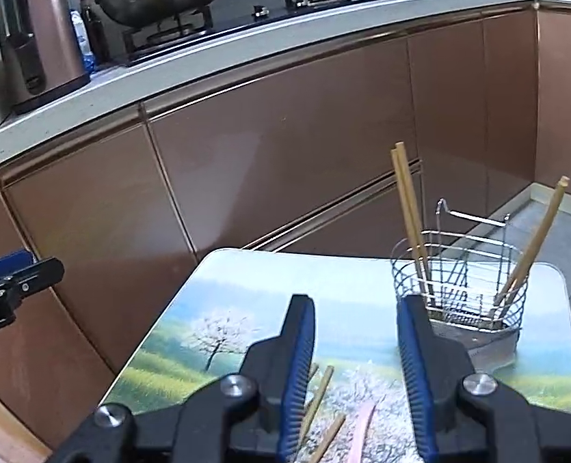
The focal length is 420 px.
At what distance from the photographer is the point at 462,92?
3.076 ft

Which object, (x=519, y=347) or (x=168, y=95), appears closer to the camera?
(x=519, y=347)

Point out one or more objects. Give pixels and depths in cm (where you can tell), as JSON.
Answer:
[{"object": "tabletop", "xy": [199, 328], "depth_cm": 60.1}, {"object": "wire basket", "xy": [458, 281]}]

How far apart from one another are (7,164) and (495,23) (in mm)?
1135

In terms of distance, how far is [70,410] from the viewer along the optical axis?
0.73 meters

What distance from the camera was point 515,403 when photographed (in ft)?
0.23

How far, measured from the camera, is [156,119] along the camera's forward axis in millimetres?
619

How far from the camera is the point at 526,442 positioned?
59 millimetres

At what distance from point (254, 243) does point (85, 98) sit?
411 millimetres

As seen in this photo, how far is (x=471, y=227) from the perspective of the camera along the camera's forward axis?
3.877 ft

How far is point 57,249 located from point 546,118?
54.57 inches

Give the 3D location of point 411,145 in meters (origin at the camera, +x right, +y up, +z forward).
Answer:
(0.286, 0.197, 0.914)

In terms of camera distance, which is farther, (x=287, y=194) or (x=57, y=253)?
(x=287, y=194)

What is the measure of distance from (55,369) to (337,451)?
0.56 meters

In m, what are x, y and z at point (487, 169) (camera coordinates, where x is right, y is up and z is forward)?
(0.593, 0.178, 1.123)

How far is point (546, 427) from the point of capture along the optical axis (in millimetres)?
64

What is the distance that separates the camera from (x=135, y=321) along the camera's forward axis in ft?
2.41

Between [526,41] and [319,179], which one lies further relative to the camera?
[526,41]
